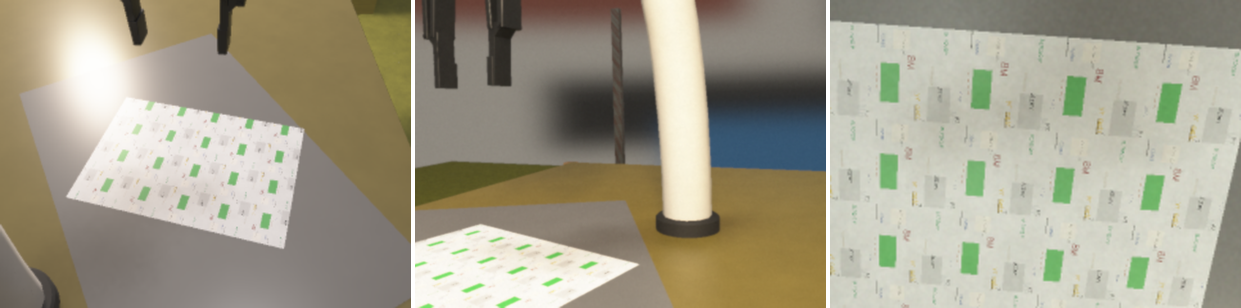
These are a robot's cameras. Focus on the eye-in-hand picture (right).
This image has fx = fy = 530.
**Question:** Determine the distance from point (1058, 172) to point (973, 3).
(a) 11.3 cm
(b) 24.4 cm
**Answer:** a

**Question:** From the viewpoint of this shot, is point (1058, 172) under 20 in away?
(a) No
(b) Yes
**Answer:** b

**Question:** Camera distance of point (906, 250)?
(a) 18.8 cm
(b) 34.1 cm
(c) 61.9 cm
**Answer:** b

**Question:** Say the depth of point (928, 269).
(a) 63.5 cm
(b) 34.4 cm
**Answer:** b

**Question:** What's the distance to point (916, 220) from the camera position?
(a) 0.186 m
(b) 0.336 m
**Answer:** b

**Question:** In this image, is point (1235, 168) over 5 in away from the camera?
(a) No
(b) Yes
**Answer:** b

